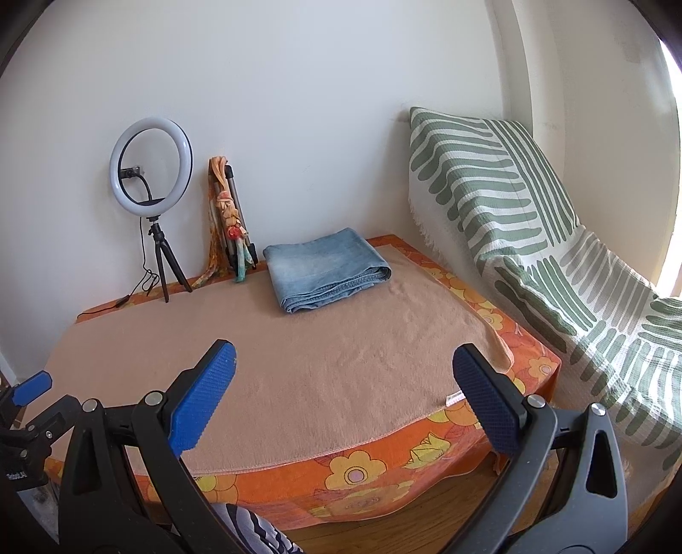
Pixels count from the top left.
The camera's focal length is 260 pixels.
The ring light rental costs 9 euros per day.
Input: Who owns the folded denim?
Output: Can't tell from the photo
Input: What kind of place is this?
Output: A room with white walls
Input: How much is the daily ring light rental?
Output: The ring light rental costs 9 euros per day.
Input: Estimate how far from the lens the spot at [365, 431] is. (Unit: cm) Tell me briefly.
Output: Roughly 27.5 cm from the viewpoint.
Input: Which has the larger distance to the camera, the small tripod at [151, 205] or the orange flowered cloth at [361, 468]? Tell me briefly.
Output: The farther one is the small tripod.
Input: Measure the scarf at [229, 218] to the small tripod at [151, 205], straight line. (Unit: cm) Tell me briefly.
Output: Around 21.8 cm.
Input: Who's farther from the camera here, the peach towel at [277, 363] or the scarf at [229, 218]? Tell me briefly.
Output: The scarf sits farther back.
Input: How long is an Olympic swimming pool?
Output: An Olympic swimming pool is 50 metres long.
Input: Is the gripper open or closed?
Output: Open
